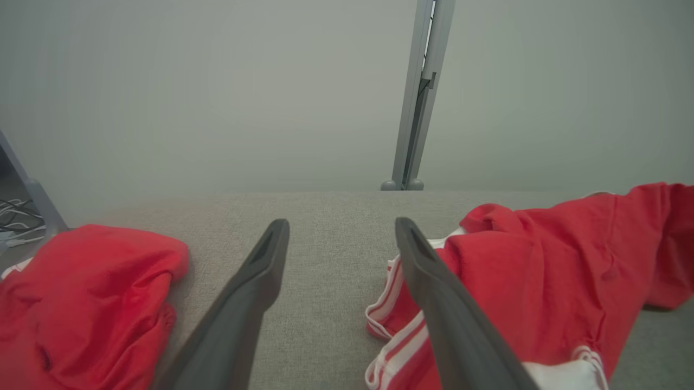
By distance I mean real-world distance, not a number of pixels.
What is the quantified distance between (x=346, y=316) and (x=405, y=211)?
0.185 m

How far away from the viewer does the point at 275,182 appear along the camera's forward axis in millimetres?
698

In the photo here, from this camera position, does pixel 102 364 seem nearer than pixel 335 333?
Yes

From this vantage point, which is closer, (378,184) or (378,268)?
(378,268)

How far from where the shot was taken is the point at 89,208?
72.0 centimetres

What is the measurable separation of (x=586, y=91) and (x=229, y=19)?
31.60 inches

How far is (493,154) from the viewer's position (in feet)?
2.252

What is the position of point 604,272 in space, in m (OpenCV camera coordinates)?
(0.184, 0.047, 0.183)

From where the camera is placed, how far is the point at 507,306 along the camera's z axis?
0.471ft

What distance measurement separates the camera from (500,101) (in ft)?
2.014

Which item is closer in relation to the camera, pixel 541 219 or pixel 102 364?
pixel 102 364

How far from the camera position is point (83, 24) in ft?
1.608

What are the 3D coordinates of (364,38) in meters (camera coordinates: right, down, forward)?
(0.036, -0.340, 0.532)

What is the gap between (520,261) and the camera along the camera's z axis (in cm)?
15.6

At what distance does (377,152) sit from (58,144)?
785mm

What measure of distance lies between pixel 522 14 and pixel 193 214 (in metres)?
0.710

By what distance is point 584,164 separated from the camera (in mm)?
702

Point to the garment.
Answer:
[541, 271]
